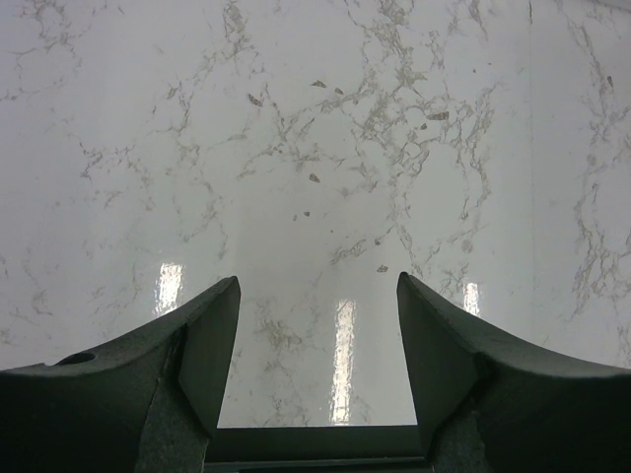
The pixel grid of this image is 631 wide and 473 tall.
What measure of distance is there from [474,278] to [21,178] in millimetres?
402

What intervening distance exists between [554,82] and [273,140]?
329mm

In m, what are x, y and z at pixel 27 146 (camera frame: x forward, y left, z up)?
(0.300, 0.231, 0.072)

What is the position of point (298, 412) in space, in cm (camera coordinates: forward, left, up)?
(32.6, 1.9, -14.8)

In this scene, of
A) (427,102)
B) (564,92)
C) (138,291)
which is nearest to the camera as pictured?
(138,291)

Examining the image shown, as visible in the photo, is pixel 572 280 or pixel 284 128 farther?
pixel 572 280

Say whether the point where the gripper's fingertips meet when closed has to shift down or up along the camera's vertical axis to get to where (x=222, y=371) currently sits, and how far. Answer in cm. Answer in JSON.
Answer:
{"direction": "down", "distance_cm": 2.5}

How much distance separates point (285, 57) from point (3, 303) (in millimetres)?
306

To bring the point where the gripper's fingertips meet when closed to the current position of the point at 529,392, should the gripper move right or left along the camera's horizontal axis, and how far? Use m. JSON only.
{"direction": "right", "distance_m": 0.032}

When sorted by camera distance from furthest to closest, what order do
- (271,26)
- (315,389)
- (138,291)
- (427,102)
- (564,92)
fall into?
(564,92)
(427,102)
(271,26)
(315,389)
(138,291)

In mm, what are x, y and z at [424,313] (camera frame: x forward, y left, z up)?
(111, -30, -22)

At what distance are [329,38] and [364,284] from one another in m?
0.24

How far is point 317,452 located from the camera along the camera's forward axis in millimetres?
327

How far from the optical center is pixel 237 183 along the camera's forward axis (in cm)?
33.5

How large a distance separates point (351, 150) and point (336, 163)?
0.78 inches

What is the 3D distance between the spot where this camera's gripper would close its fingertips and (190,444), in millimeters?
71

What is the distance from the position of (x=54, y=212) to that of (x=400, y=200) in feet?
0.96

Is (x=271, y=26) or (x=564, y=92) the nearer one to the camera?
(x=271, y=26)

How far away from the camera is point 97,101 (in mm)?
316

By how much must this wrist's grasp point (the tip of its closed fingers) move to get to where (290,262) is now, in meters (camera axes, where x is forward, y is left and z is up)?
(0.189, 0.025, -0.003)

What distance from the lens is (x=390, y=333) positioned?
0.35 metres

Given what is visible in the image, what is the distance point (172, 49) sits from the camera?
33.5 centimetres

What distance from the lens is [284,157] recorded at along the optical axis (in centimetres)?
34.8

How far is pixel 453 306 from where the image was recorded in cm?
10.7

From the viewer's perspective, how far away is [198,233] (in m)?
0.32

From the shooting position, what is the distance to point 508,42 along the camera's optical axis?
0.42 metres

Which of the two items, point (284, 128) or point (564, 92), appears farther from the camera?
point (564, 92)
